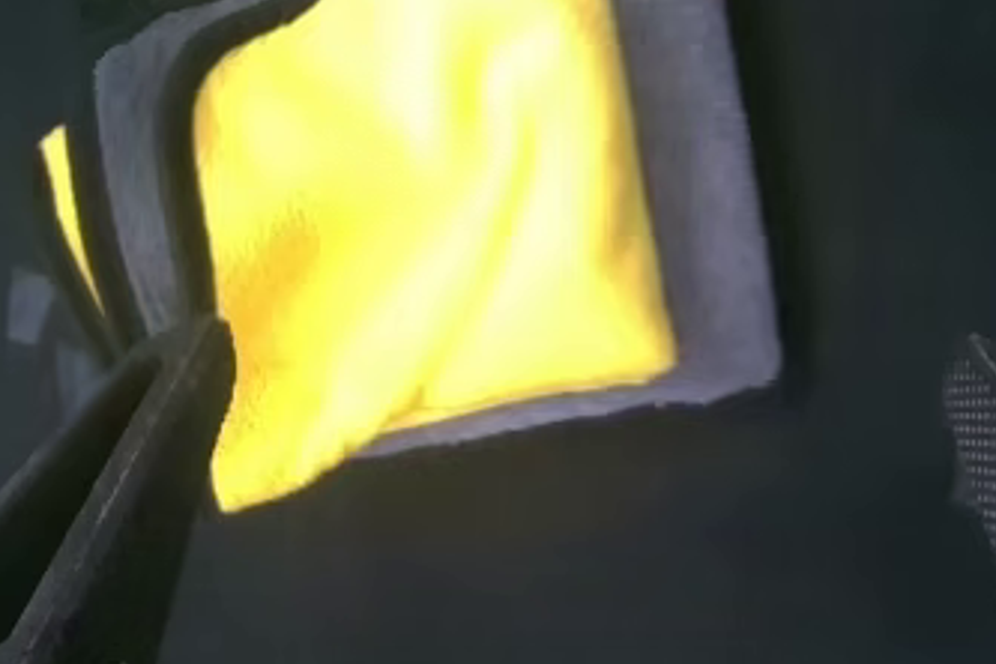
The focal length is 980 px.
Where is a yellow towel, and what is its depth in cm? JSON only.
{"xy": [414, 148], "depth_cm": 24.9}
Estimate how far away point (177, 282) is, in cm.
25.1
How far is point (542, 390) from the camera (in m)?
0.256
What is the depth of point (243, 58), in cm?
25.8
